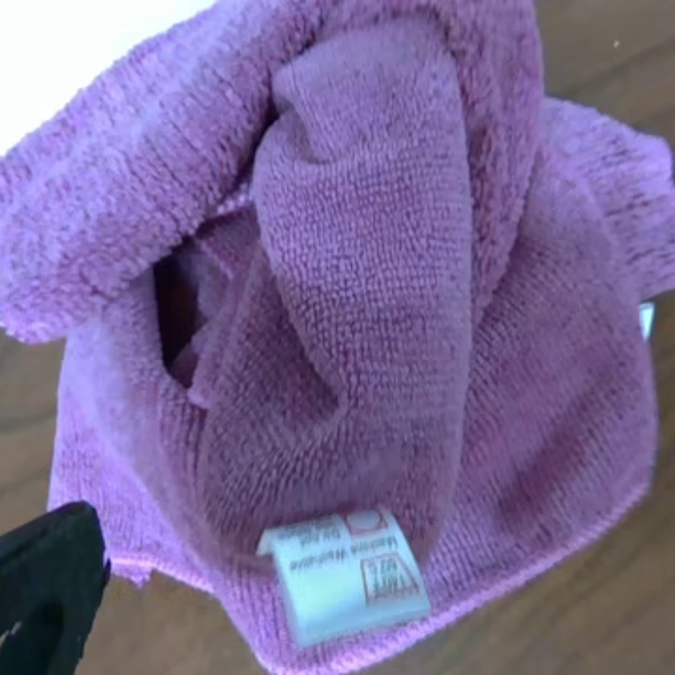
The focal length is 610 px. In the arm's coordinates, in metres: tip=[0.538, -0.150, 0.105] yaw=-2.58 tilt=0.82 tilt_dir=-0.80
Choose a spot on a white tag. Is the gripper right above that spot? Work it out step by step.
White tag: pixel (347, 569)
Going straight down, the gripper lands at: (392, 558)
Error right in the image ~ -0.006 m
Error up in the image ~ -0.002 m
Image right, in the arm's axes = (cos(yaw), sin(yaw)) = (cos(-2.58), sin(-2.58)) = (-0.846, -0.533)
Image up, in the arm's axes = (-sin(yaw), cos(yaw)) = (0.533, -0.846)
Move = error right * image right + error up * image up = -0.006 * (-0.846, -0.533) + (-0.002) * (0.533, -0.846) = (0.004, 0.005) m
New position = tip + move = (0.538, -0.150) + (0.004, 0.005) = (0.542, -0.145) m
Distance to move = sqrt(0.004**2 + 0.005**2) = 0.006 m
Lined up (within 0.02 m)? 0.006 < 0.02, so yes
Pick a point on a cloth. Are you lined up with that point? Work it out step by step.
Cloth: pixel (338, 242)
Going straight down, the gripper lands at: (392, 558)
Error right in the image ~ -0.011 m
Error up in the image ~ 0.056 m
Image right, in the arm's axes = (cos(yaw), sin(yaw)) = (cos(-2.58), sin(-2.58)) = (-0.846, -0.533)
Image up, in the arm's axes = (-sin(yaw), cos(yaw)) = (0.533, -0.846)
Move = error right * image right + error up * image up = -0.011 * (-0.846, -0.533) + 0.056 * (0.533, -0.846) = (0.039, -0.042) m
New position = tip + move = (0.538, -0.150) + (0.039, -0.042) = (0.577, -0.192) m
Distance to move = sqrt(0.039**2 + (-0.042)**2) = 0.057 m
Lined up (within 0.02 m)? 0.057 >= 0.02, so no
